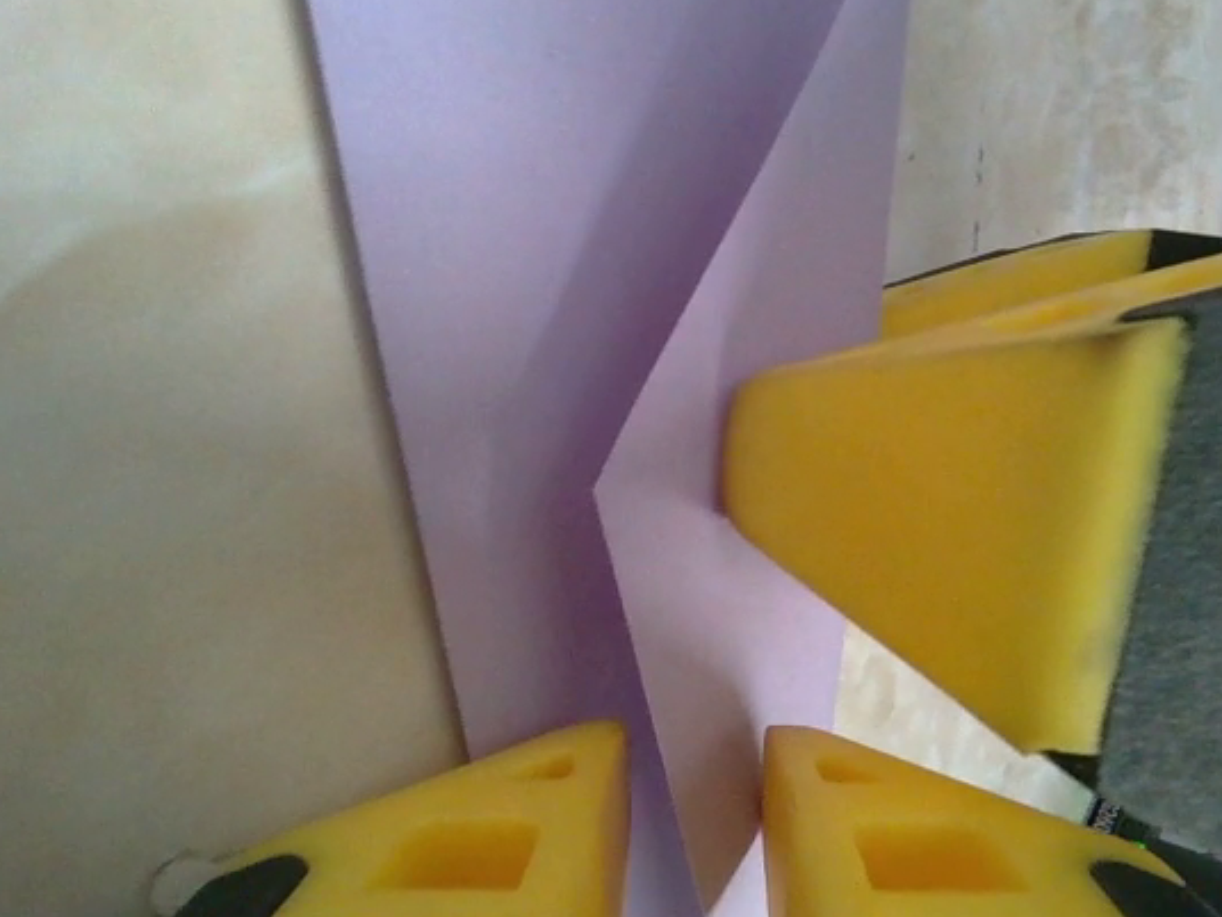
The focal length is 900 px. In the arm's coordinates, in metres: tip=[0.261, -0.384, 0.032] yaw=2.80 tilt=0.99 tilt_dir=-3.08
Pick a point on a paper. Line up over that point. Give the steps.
Paper: at (605, 92)
Going straight down, the gripper lands at: (697, 768)
Gap right in the picture ≈ -0.001 m
Gap up in the picture ≈ 0.070 m
Picture right, in the arm's axes = (cos(yaw), sin(yaw)) = (cos(2.80), sin(2.80)) = (-0.942, 0.335)
Picture up, in the arm's axes = (-sin(yaw), cos(yaw)) = (-0.335, -0.942)
Move = gap right × picture right + gap up × picture up = -0.001 × (-0.942, 0.335) + 0.070 × (-0.335, -0.942) = (-0.023, -0.066) m
Target = tip + move = (0.261, -0.384) + (-0.023, -0.066) = (0.238, -0.450) m
Distance to move = √((-0.023)² + (-0.066)²) = 0.070 m
Lined up already (within 0.02 m)? 0.070 ≥ 0.02, so no
